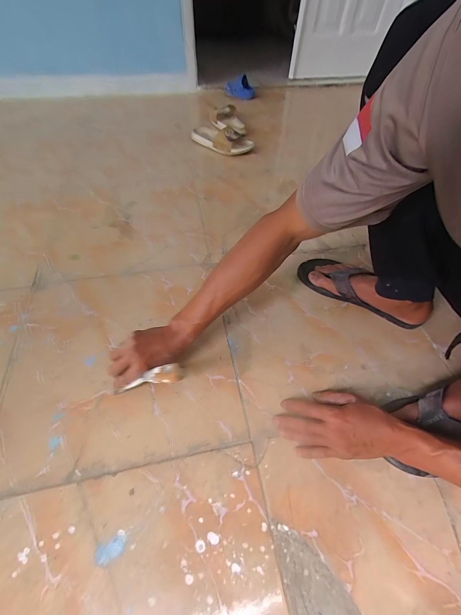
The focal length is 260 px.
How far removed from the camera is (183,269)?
62.8 cm

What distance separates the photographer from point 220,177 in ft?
2.89

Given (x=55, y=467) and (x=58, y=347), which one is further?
(x=58, y=347)

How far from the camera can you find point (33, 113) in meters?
1.07

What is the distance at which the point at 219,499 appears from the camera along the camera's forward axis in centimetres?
37.4

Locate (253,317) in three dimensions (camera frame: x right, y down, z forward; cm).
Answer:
(4.9, 2.2, 55.4)

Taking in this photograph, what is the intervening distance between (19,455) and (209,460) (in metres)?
0.29

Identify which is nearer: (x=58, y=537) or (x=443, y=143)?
(x=443, y=143)

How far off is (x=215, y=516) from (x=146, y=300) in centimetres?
40.9

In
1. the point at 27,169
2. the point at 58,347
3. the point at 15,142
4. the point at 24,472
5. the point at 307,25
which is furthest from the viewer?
the point at 307,25

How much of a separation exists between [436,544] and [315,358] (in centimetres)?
29.4

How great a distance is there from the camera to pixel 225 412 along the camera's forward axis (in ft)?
1.45

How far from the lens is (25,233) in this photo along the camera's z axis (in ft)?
2.29

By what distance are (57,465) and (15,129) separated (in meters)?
1.23

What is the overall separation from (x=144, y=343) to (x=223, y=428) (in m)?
0.19

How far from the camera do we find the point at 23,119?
1024 mm

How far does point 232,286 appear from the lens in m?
0.41

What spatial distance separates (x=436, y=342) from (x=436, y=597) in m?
0.39

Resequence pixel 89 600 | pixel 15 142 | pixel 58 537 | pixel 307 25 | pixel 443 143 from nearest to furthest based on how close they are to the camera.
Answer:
pixel 443 143 → pixel 89 600 → pixel 58 537 → pixel 15 142 → pixel 307 25

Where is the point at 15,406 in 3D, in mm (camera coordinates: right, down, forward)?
(-362, 167, 437)

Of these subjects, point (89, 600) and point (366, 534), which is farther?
point (366, 534)

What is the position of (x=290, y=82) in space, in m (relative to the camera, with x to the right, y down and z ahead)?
(0.321, -1.198, 1.384)

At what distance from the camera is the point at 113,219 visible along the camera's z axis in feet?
2.38
